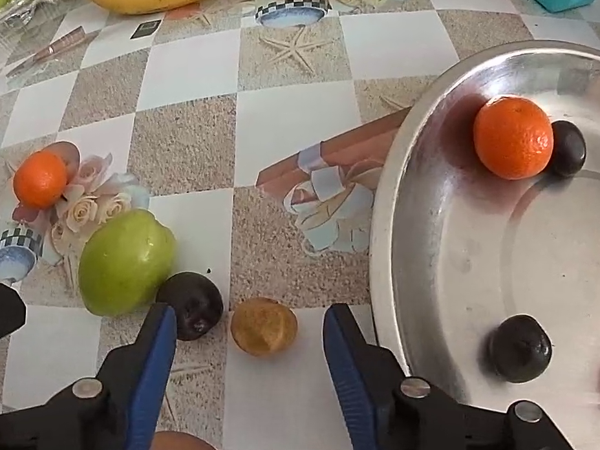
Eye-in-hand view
farther target (the steel bowl, the dark plum located at (x=518, y=346)) = steel bowl
the small brown fruit located at (x=264, y=326) width, estimated (mm) = 25
